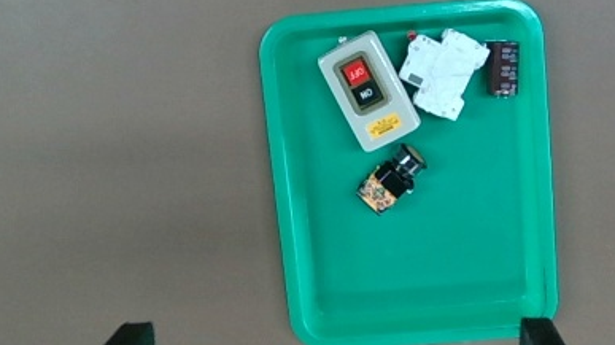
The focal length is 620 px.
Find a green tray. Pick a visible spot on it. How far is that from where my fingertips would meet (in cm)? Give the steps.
Where the fingertips would meet: at (341, 332), depth ≈ 16.4 cm
Green tray: at (455, 263), depth ≈ 62.6 cm
Ahead = object depth - fingertip depth = 62.6 - 16.4 = 46.2 cm
Right of the fingertips ≈ 8.7 cm
Down from the fingertips ≈ 10.4 cm
Straight-line distance = sqrt(ahead^2 + right^2 + down^2) = sqrt(46.2^2 + 8.7^2 + 10.4^2) = 48.1 cm
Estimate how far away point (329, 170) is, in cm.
61.4
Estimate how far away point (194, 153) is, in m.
0.616
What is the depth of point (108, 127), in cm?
61.4
